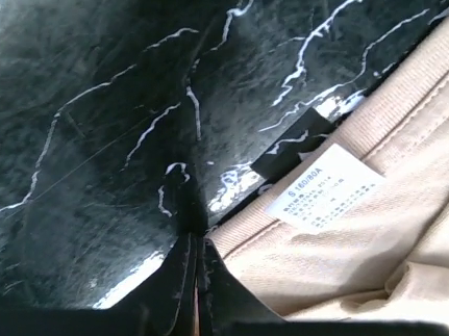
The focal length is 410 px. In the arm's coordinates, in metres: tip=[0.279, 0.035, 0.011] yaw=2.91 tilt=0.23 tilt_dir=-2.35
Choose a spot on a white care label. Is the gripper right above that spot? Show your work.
White care label: at (339, 180)
Where the gripper would land: (196, 243)
Offset right in the picture ≈ 0.047 m
Offset up in the picture ≈ 0.028 m
Picture right, in the arm's axes = (cos(yaw), sin(yaw)) = (cos(2.91), sin(2.91)) = (-0.973, 0.230)
Picture up, in the arm's axes = (-sin(yaw), cos(yaw)) = (-0.230, -0.973)
Move = offset right × picture right + offset up × picture up = 0.047 × (-0.973, 0.230) + 0.028 × (-0.230, -0.973) = (-0.052, -0.016) m
New position = tip + move = (0.279, 0.035) + (-0.052, -0.016) = (0.227, 0.019) m
Length of the move = √((-0.052)² + (-0.016)²) = 0.054 m
Lined up (within 0.02 m)? 0.054 ≥ 0.02, so no
